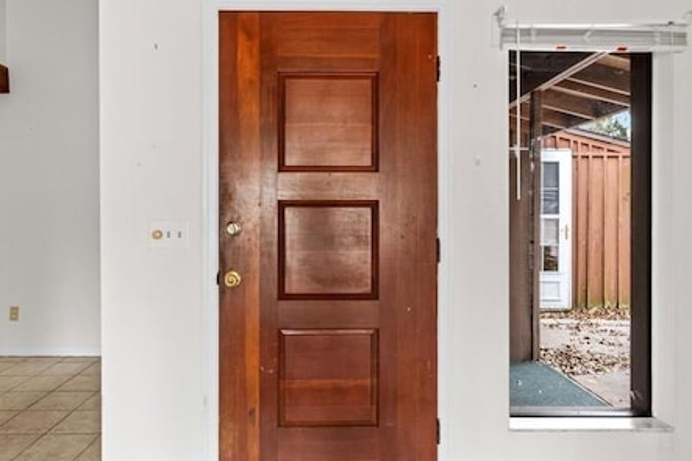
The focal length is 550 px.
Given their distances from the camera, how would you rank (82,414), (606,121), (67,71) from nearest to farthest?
(606,121)
(82,414)
(67,71)

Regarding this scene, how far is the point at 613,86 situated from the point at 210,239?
1.99 meters

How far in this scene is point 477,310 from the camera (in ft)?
7.69

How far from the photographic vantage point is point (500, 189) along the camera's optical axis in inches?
91.9

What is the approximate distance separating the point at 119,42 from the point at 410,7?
1210 mm

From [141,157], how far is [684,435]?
2.56m

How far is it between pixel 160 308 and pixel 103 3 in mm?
1268

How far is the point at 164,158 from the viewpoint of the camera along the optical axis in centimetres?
223

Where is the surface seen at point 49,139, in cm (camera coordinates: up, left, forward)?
(79, 260, 466)

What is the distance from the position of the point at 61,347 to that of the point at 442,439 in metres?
3.77

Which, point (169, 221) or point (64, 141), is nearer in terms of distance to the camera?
point (169, 221)

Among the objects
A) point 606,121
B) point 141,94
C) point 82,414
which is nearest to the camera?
point 141,94

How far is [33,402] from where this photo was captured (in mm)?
3546

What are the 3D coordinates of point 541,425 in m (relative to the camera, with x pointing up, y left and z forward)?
(-0.83, -0.83, 2.42)

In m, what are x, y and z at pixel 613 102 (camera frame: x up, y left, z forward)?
(0.61, -1.26, 2.64)

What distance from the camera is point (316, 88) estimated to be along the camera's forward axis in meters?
2.28

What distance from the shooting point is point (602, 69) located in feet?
8.51

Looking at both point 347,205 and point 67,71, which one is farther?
point 67,71

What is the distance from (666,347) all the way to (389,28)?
1.81m

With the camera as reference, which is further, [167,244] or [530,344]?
[530,344]

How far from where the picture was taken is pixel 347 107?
2296 millimetres

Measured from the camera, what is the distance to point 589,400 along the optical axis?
2622mm

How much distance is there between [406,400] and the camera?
92.3 inches
